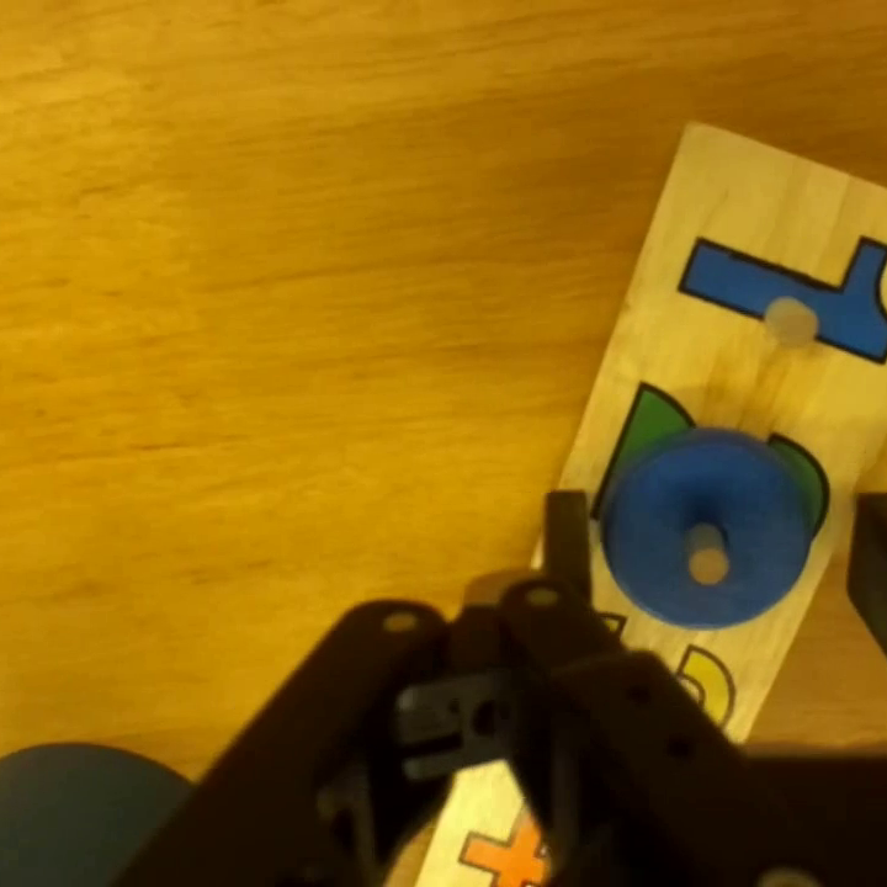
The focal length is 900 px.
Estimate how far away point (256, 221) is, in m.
0.18
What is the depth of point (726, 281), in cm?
16.8
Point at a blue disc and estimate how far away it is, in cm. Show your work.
Position in the image: (715, 482)
Opposite edges: (615, 577), (797, 486)
Span in pixels = √((797 - 615)² + (577 - 486)²) = 203 px
True span ≈ 3.7 cm
Distance = focal length · true span / span in pixels = 900 · 3.7 / 203 = 16.4 cm
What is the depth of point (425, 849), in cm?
20.3
